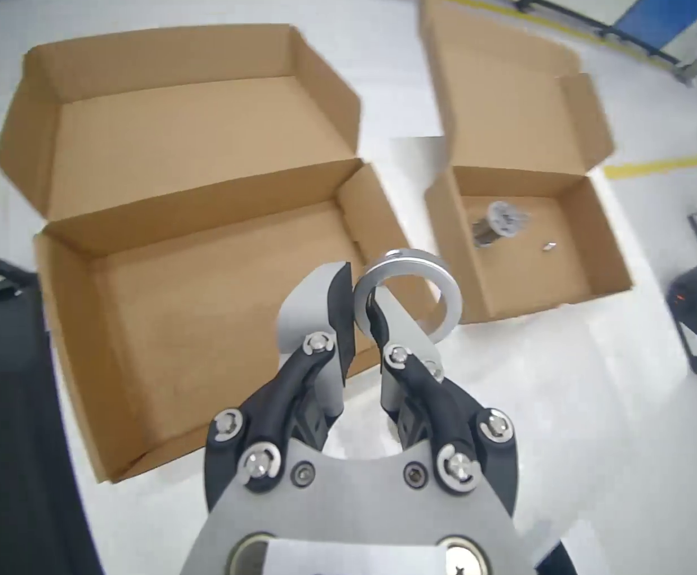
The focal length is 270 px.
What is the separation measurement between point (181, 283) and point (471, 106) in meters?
0.448

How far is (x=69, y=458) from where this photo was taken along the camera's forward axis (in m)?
0.238

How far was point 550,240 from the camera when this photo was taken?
46.4cm

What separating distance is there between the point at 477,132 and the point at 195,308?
436mm

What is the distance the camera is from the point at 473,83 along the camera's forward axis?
1.244ft

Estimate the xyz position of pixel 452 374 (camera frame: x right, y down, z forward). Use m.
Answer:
(0.139, 0.116, 0.358)

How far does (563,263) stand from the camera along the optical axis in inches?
18.07

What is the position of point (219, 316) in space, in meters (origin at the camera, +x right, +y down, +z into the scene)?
(-0.144, 0.032, 0.299)

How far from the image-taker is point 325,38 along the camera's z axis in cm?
109.6

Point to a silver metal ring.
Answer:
[410, 295]

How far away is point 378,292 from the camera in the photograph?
13.1cm

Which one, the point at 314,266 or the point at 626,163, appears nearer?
the point at 314,266

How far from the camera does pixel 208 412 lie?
10.72 inches

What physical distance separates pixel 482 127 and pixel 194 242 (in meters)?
0.418

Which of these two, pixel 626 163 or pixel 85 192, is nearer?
pixel 85 192

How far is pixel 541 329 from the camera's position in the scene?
1.362 ft

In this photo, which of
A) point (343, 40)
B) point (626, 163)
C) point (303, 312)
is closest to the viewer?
point (303, 312)

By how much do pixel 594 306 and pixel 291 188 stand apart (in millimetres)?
551
